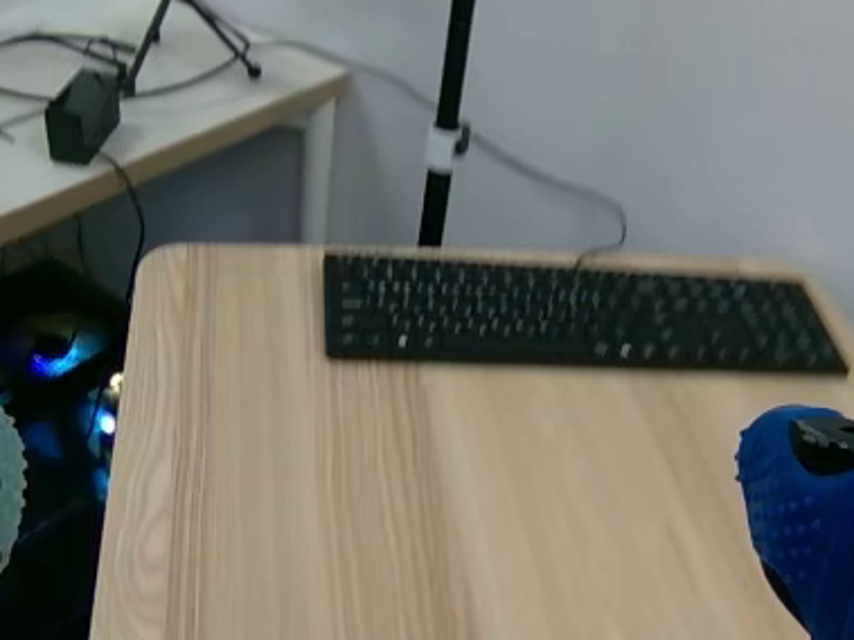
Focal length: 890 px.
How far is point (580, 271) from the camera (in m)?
0.723
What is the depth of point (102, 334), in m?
0.972
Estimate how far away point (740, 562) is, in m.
0.543
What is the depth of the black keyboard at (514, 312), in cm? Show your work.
Real span ≈ 40.5 cm
Opposite edges: (326, 305), (825, 325)
Span in pixels = √((825 − 326)² + (325 − 305)²) = 499 px
Distance from the camera = focal length × real span ÷ span in pixels = 890 × 40.5 ÷ 499 = 72.2 cm
